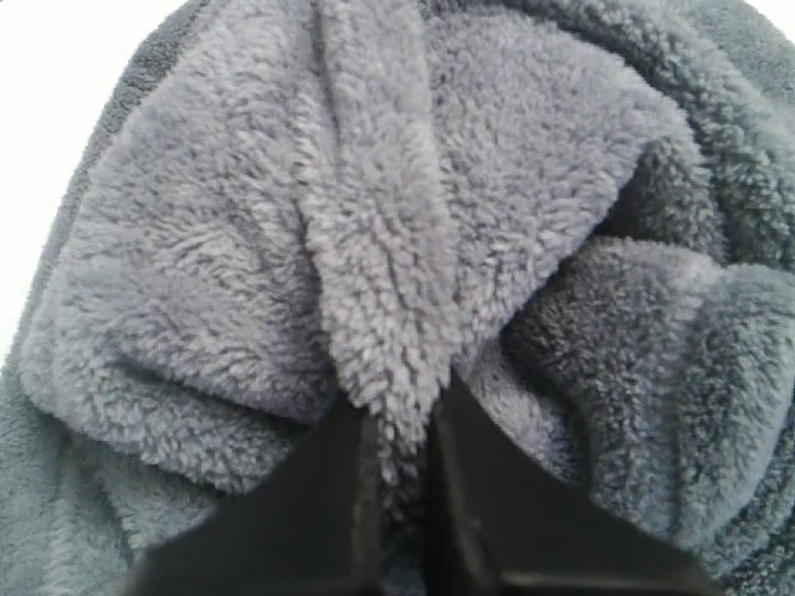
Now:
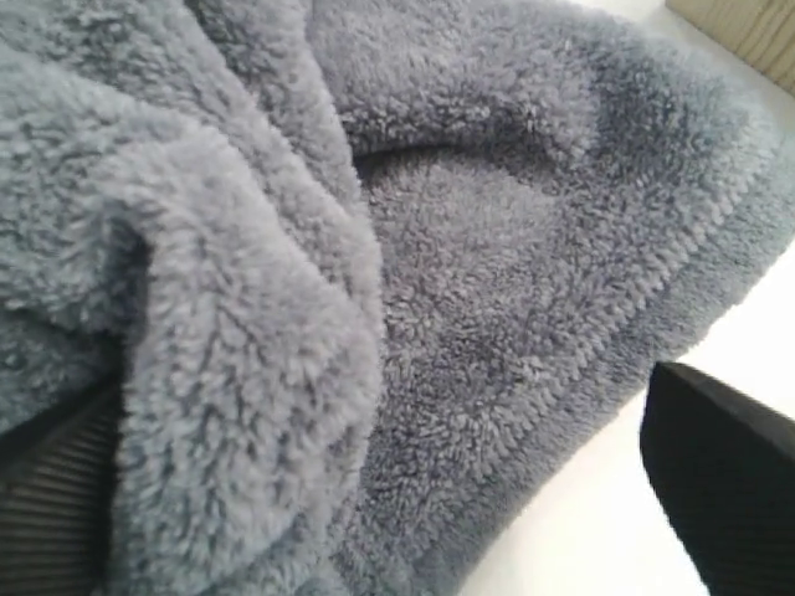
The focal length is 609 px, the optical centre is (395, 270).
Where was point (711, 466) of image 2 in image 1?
on the gripper
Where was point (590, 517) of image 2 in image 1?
out of view
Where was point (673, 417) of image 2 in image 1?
on the gripper
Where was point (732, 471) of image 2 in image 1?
on the gripper
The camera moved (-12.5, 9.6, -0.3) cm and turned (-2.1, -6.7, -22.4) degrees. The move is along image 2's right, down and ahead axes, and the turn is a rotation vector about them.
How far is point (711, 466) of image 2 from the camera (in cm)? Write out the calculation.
In image 1: it moves with the camera, so can't triangulate
Depth ≈ 9.4 cm
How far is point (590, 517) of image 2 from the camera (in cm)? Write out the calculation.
In image 1: out of view, so can't triangulate
Depth ≈ 17.2 cm
